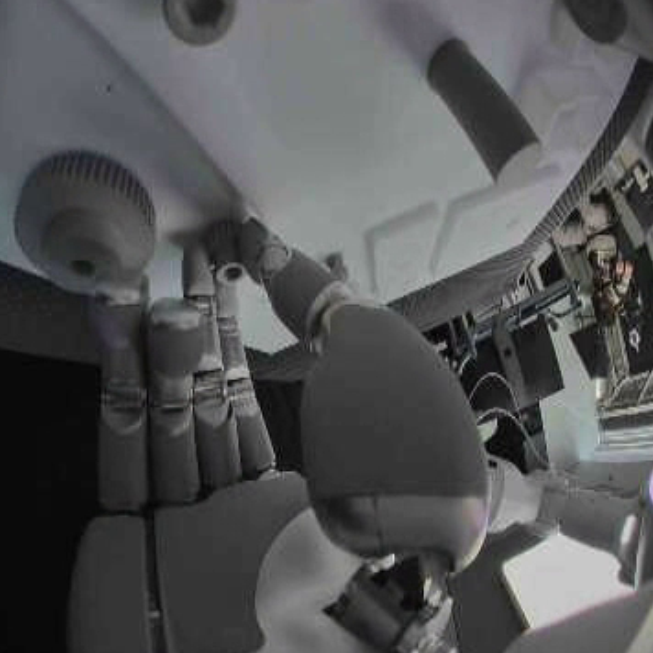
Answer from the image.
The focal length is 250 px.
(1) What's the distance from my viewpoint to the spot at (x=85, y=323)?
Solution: Roughly 13 centimeters
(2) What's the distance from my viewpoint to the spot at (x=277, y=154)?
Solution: Roughly 8 centimeters
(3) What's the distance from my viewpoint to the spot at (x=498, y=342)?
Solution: Roughly 113 centimeters
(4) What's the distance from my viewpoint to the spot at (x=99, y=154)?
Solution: Roughly 5 centimeters
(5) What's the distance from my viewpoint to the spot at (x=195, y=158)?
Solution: Roughly 7 centimeters
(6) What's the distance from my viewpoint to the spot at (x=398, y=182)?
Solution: Roughly 12 centimeters
